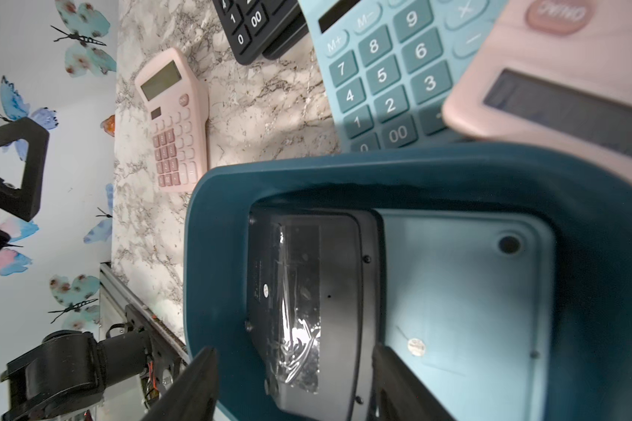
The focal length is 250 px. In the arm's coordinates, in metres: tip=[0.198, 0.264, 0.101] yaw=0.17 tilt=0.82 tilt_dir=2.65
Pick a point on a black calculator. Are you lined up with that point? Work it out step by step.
Black calculator: at (316, 294)
Going straight down, the gripper lands at: (348, 325)
Offset right in the image: about -0.018 m
Offset up in the image: about 0.012 m
Image right, in the arm's axes = (cos(yaw), sin(yaw)) = (cos(0.17), sin(0.17)) = (0.986, 0.169)
Image up, in the arm's axes = (-sin(yaw), cos(yaw)) = (-0.169, 0.986)
Move = offset right * image right + offset up * image up = -0.018 * (0.986, 0.169) + 0.012 * (-0.169, 0.986) = (-0.020, 0.009) m
Goal = tip + move = (0.198, 0.264) + (-0.020, 0.009) = (0.178, 0.273) m
Length of the move = sqrt((-0.020)^2 + 0.009^2) = 0.022 m
Lined up (within 0.02 m)? 0.022 >= 0.02, so no
